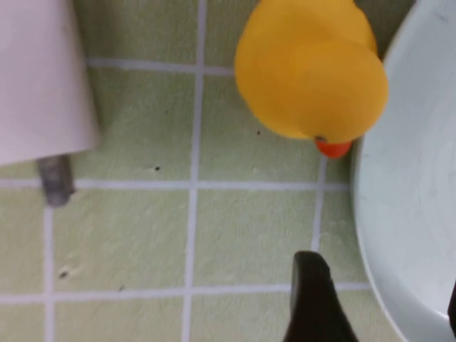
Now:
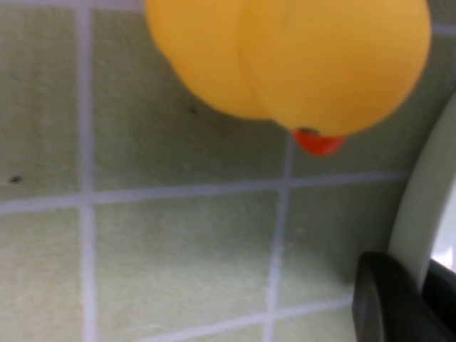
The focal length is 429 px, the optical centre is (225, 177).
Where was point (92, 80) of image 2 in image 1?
[203, 115]
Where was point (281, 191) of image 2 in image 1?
[318, 192]
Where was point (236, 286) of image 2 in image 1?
[286, 257]
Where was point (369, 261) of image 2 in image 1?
on the gripper
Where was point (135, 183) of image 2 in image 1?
[222, 178]
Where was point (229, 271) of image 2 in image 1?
[280, 245]
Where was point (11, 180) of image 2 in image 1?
[154, 170]
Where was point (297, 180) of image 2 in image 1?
[330, 186]
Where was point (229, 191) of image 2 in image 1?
[282, 189]
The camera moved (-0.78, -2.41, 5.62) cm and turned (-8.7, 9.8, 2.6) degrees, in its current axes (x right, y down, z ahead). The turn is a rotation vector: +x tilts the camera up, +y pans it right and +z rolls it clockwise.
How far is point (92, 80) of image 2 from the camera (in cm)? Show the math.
Match in image 1: (203, 115)
Lens distortion: small
Without the rotation = (203, 115) rotated by (8.7, -9.8, -2.6) degrees = (121, 47)
Parallax in y = 47 - 80 = -33 px
Pixels from centre = 47 - 177 = -130 px
Depth = (focal length * move down - pixels from centre * move ahead) / parallax = (429 * (-2.41) - (-130) * 5.62) / (-33) = (-1033.89 - (-730.6)) / (-33) = -303.29 / (-33) = 9.2 cm
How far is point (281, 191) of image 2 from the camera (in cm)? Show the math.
Match in image 1: (318, 192)
Lens distortion: small
Without the rotation = (318, 192) rotated by (8.7, -9.8, -2.6) degrees = (243, 124)
Parallax in y = 124 - 191 = -67 px
Pixels from centre = 124 - 177 = -53 px
Depth = (focal length * move down - pixels from centre * move ahead) / parallax = (429 * (-2.41) - (-53) * 5.62) / (-67) = (-1033.89 - (-297.86)) / (-67) = -736.03 / (-67) = 11.0 cm
